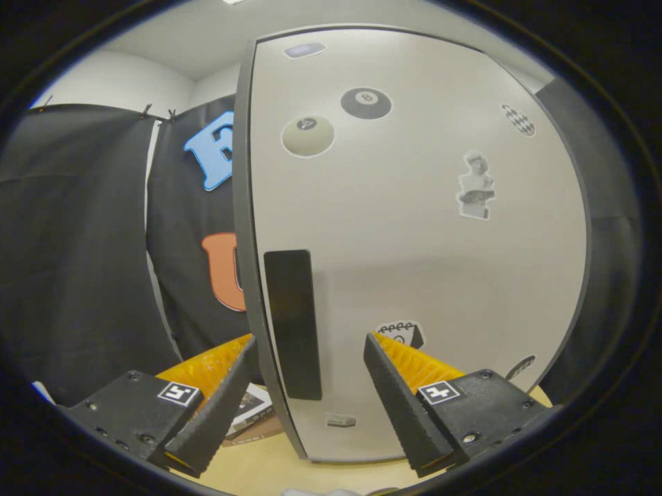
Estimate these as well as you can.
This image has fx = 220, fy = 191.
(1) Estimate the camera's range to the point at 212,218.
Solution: Around 766mm.
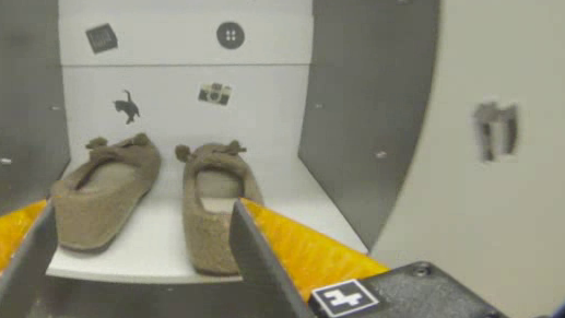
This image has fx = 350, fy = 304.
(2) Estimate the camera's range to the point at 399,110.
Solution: Around 299mm.
